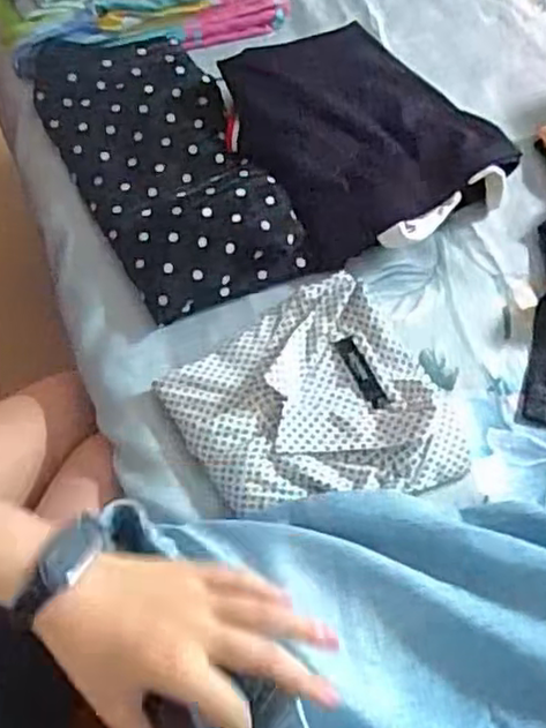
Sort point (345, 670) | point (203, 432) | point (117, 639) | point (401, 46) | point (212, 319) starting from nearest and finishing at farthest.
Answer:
1. point (117, 639)
2. point (345, 670)
3. point (203, 432)
4. point (212, 319)
5. point (401, 46)

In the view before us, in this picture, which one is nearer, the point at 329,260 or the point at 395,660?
the point at 395,660

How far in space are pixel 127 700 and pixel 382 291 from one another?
0.417m

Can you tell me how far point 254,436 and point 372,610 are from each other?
0.152 meters

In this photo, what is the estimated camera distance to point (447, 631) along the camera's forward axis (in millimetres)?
563

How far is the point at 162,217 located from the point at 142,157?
8.0 centimetres

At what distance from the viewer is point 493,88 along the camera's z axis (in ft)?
2.762

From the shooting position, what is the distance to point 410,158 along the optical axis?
73.4 cm

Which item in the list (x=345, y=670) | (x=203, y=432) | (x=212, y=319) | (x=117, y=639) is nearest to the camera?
(x=117, y=639)

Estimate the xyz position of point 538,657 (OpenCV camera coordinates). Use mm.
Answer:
(179, 197, 553)

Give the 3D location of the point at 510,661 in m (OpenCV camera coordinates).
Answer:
(0.162, 0.202, 0.557)

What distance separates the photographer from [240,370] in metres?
0.634

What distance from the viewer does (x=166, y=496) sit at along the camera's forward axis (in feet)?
1.994

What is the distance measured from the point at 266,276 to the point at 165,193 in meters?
0.127

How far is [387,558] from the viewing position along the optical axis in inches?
22.42

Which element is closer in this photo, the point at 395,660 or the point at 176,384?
the point at 395,660

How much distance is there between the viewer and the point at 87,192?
0.702 m

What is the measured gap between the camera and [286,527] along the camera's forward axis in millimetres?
579

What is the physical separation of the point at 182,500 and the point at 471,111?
1.718 feet

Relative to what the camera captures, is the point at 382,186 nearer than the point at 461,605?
No

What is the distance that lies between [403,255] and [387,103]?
0.570 feet

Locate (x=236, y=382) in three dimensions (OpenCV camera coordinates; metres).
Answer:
(-0.032, 0.013, 0.629)

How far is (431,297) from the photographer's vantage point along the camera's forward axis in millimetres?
706
